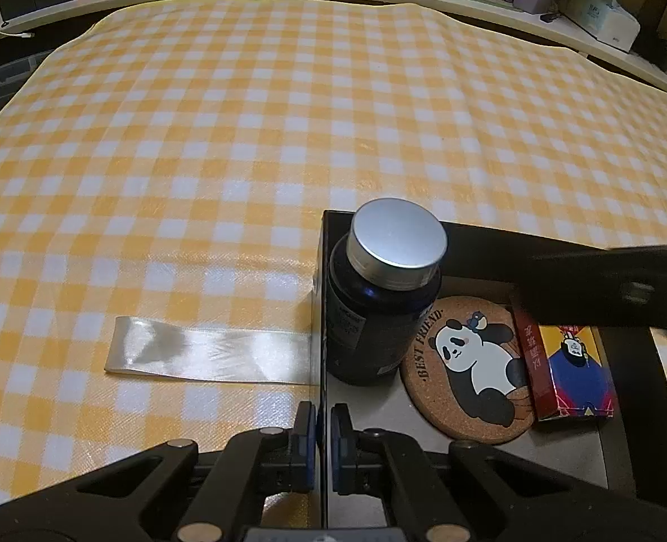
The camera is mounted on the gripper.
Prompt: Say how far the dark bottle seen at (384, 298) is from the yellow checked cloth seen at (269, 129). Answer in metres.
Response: 0.224 m

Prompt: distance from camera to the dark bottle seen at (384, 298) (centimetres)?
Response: 17.5 cm

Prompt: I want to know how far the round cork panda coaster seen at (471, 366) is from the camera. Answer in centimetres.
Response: 23.8 cm

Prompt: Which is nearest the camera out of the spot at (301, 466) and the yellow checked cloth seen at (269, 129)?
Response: the spot at (301, 466)

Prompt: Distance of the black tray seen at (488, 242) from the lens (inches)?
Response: 9.1 in

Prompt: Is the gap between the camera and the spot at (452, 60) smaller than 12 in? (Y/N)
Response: N

